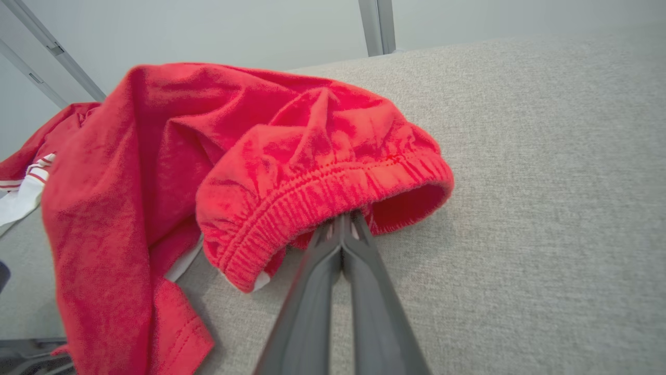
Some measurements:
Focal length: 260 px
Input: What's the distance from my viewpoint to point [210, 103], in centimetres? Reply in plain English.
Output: From the look of it, point [210, 103] is 13.6 cm from the camera.
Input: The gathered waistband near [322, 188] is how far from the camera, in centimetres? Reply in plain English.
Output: The gathered waistband near [322, 188] is at a depth of 8.9 cm.
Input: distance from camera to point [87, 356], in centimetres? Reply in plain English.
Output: The camera is separated from point [87, 356] by 10.7 cm.
